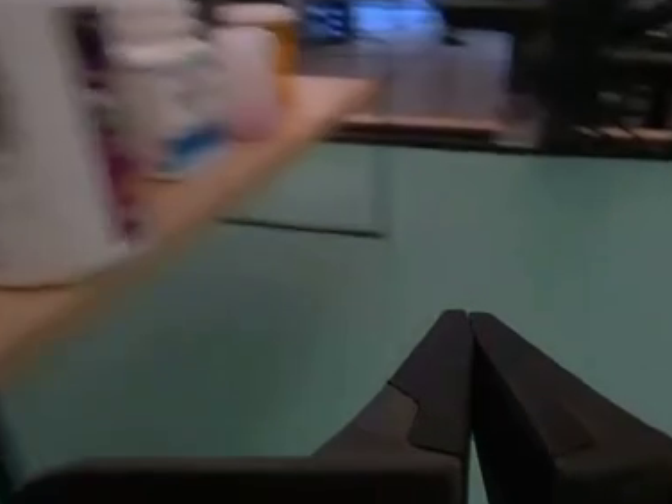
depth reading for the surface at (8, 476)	19.4 cm
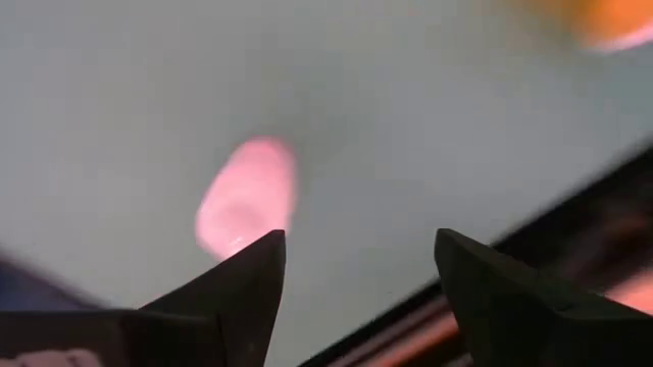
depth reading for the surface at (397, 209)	20.1 cm
